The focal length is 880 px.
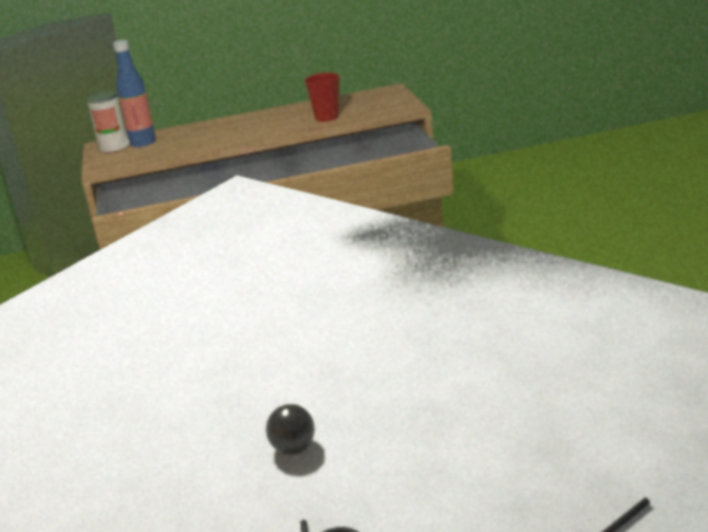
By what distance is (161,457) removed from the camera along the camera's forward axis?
2.347ft

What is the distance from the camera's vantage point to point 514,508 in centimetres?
63.4

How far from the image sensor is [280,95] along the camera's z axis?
9.615ft

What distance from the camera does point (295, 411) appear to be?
2.256 ft

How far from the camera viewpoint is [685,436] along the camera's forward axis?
0.68m

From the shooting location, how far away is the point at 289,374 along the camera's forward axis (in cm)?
79.5

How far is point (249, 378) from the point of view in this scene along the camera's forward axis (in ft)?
2.61

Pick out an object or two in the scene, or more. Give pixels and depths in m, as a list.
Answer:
- ball (290, 429): 0.680 m

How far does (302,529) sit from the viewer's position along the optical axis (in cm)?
62.8
